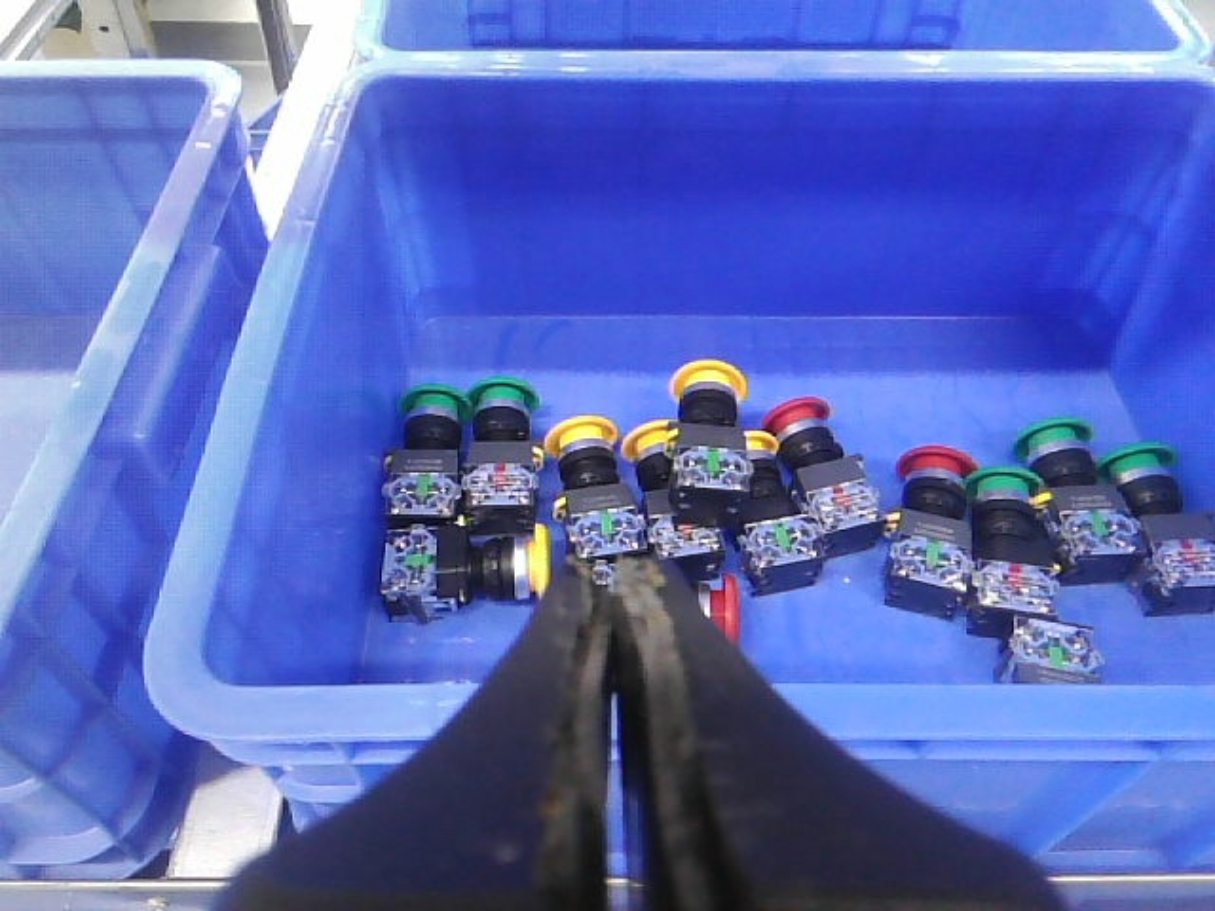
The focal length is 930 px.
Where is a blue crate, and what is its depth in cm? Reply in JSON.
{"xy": [111, 179], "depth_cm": 47.9}
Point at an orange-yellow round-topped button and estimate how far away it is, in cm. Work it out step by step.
Location: (697, 371)
Endpoints: (671, 379), (747, 379)
Size in the image = 747 - 671 = 76 px
True size: about 3.8 cm
Depth = focal length * true size / size in the image = 930 * 3.8 / 76 = 46.5 cm
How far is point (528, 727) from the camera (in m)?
0.082
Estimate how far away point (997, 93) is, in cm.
44.6
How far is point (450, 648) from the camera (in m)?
0.422
